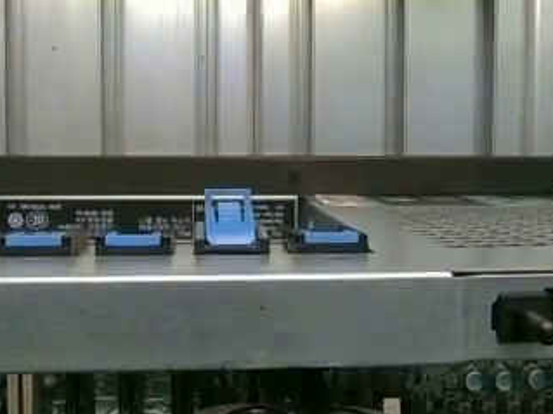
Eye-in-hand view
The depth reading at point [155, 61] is 279 millimetres.
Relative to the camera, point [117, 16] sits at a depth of 278 millimetres.
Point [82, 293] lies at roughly 117 millimetres from the camera.
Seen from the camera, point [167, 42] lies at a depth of 279 millimetres.
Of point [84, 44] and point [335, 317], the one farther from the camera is point [84, 44].
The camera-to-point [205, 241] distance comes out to 144 millimetres.
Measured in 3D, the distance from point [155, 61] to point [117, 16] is 25 millimetres.
